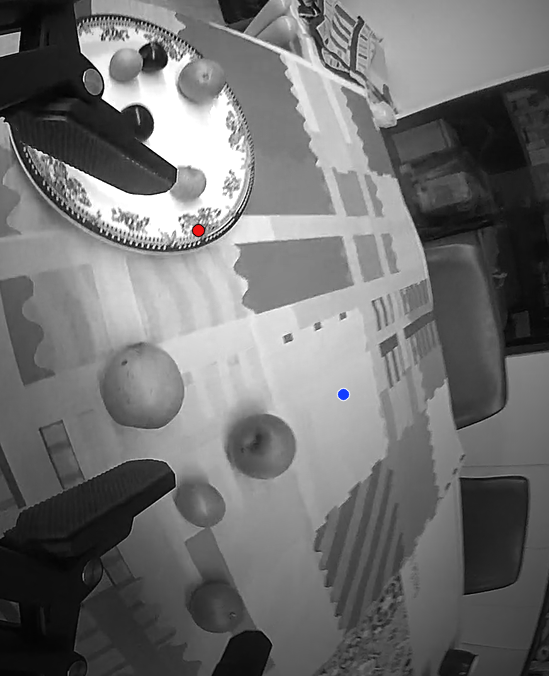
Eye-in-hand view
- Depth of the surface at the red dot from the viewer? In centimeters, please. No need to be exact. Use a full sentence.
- Along the camera's viewing axis, the surface at the red dot is 27 centimeters out.
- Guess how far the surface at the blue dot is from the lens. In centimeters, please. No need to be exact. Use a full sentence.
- The z-distance from the camera to the surface at the blue dot is 41 centimeters.
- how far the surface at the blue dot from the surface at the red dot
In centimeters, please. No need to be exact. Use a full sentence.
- Taking depth into account, the surface at the blue dot and the surface at the red dot are 23 centimeters apart.
